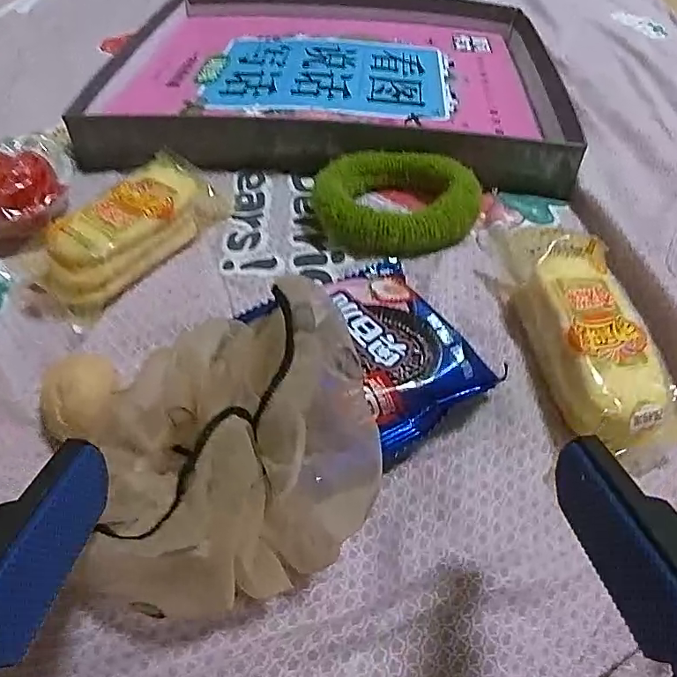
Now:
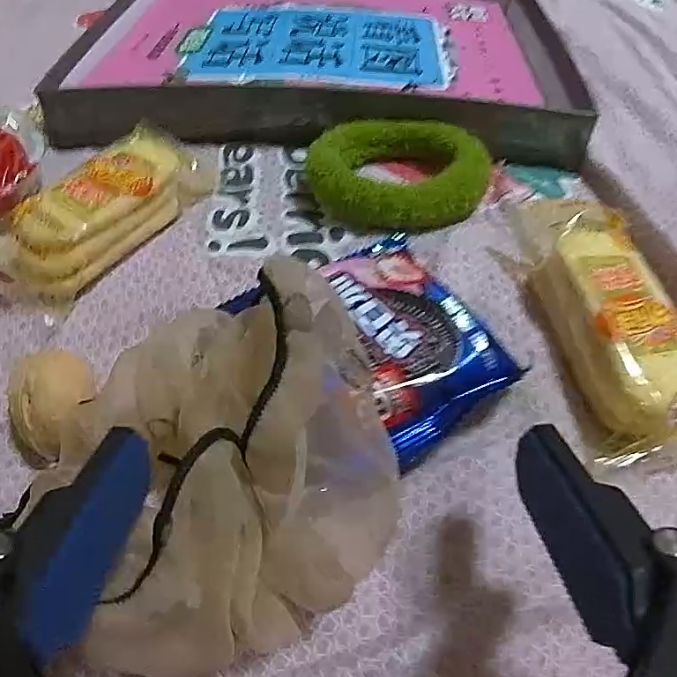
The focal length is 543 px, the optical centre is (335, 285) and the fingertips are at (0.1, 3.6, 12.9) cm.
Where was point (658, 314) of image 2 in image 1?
[627, 331]
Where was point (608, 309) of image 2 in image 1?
[579, 326]
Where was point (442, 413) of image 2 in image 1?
[423, 416]
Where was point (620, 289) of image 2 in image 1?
[592, 308]
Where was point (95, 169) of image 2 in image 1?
[121, 193]
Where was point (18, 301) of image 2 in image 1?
[48, 310]
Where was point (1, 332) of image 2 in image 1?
[33, 338]
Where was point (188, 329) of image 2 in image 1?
[206, 334]
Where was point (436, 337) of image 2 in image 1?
[420, 348]
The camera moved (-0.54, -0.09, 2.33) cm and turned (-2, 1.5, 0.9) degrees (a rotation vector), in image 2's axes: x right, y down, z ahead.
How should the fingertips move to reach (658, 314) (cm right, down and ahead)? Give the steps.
In image 1: (627, 331)
Lens distortion: too large to triangulate
Depth ≈ 15.9 cm
Right of the camera ≈ 10.8 cm
Down from the camera ≈ 1.0 cm
From the fingertips = (right, down, depth) - fingertips = (10.8, 1.0, 15.9) - (0.1, 3.6, 12.9) = (10.7, -2.6, 3.0) cm
If I closed now, would that point be between the fingertips? no
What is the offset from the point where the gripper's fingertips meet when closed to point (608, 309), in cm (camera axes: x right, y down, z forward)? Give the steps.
In image 1: (579, 326)
Lens distortion: too large to triangulate
Depth ≈ 15.7 cm
Right of the camera ≈ 8.7 cm
Down from the camera ≈ 0.8 cm
From the fingertips = (right, down, depth) - fingertips = (8.7, 0.8, 15.7) - (0.1, 3.6, 12.9) = (8.6, -2.8, 2.8) cm
If I closed now, would that point be between the fingertips? no
